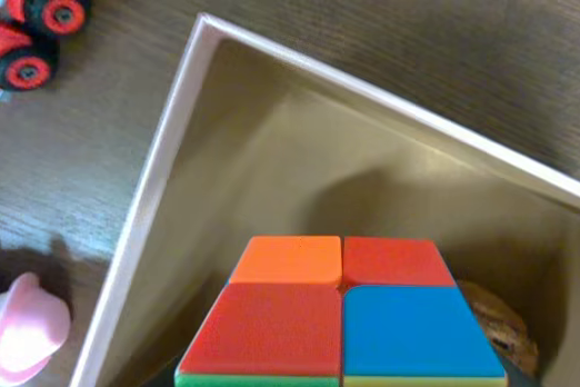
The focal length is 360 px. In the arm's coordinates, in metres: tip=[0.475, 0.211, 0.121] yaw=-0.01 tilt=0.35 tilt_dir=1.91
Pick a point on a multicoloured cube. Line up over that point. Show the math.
Multicoloured cube: pixel (343, 317)
Where the gripper would land: (367, 235)
Gap right in the picture ≈ 0.004 m
Gap up in the picture ≈ 0.015 m, ignoring height (the point only appears below the landing spot because of the viewpoint)
Picture right, in the arm's axes = (cos(yaw), sin(yaw)) = (cos(-0.01), sin(-0.01)) = (1.000, -0.010)
Picture up, in the arm's axes = (-sin(yaw), cos(yaw)) = (0.010, 1.000)
Move = gap right × picture right + gap up × picture up = 0.004 × (1.000, -0.010) + 0.015 × (0.010, 1.000) = (0.004, 0.015) m
Target = tip + move = (0.475, 0.211) + (0.004, 0.015) = (0.479, 0.226) m
Distance to move = √(0.004² + 0.015²) = 0.016 m
Lined up to begin with (within 0.02 m)? 0.016 < 0.02, so yes
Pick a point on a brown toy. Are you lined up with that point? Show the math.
Brown toy: pixel (502, 327)
Where the gripper would land: (367, 235)
Gap right in the picture ≈ 0.063 m
Gap up in the picture ≈ -0.027 m
Picture right, in the arm's axes = (cos(yaw), sin(yaw)) = (cos(-0.01), sin(-0.01)) = (1.000, -0.010)
Picture up, in the arm's axes = (-sin(yaw), cos(yaw)) = (0.010, 1.000)
Move = gap right × picture right + gap up × picture up = 0.063 × (1.000, -0.010) + (-0.027) × (0.010, 1.000) = (0.063, -0.028) m
Target = tip + move = (0.475, 0.211) + (0.063, -0.028) = (0.538, 0.183) m
Distance to move = √(0.063² + (-0.028)²) = 0.069 m
Lined up (within 0.02 m)? 0.069 ≥ 0.02, so no
